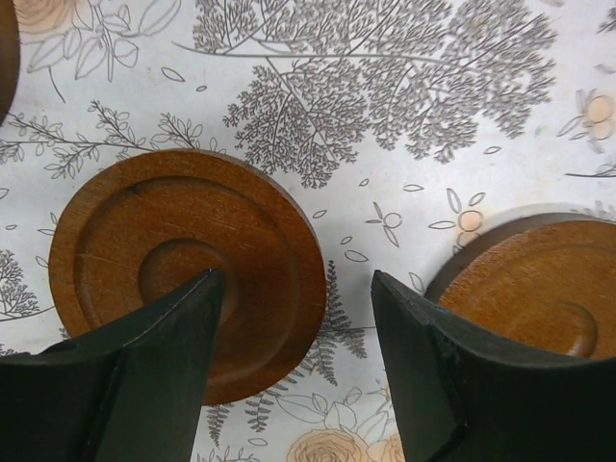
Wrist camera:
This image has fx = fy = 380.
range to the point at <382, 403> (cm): 18
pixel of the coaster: <182, 261>
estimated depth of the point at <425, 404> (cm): 9
